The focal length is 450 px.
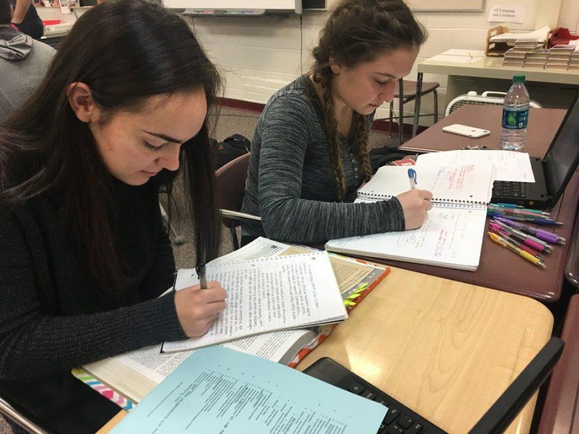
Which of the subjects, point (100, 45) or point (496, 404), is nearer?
point (496, 404)

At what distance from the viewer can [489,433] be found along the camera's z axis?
0.40m

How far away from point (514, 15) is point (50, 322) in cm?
338

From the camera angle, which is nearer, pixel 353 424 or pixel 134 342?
pixel 353 424

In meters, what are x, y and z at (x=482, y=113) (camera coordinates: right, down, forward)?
(0.80, -0.43, 1.89)

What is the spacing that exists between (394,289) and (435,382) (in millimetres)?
228

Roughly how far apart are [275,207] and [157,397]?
0.55 meters

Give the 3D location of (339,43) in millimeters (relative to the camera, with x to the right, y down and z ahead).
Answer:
(127, -442, 1155)

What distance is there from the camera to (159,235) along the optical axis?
1.12 metres

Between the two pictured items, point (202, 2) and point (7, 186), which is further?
point (202, 2)

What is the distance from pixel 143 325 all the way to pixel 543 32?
114 inches

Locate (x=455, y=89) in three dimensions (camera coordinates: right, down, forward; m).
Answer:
(1.08, -0.83, 2.96)

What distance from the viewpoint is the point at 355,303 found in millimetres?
803

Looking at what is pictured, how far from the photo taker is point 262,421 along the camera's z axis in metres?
0.56

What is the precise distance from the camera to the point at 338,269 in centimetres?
90

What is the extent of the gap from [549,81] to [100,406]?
8.39 feet

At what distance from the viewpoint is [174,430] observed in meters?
0.55

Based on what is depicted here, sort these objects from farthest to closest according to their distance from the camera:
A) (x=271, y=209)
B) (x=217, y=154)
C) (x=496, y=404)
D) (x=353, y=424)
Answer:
(x=217, y=154)
(x=271, y=209)
(x=353, y=424)
(x=496, y=404)

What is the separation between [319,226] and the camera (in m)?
1.03

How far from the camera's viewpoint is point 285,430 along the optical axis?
1.79ft

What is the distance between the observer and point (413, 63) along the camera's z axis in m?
1.19

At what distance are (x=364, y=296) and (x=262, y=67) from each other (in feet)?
13.5

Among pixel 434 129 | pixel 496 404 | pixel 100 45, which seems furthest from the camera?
pixel 434 129
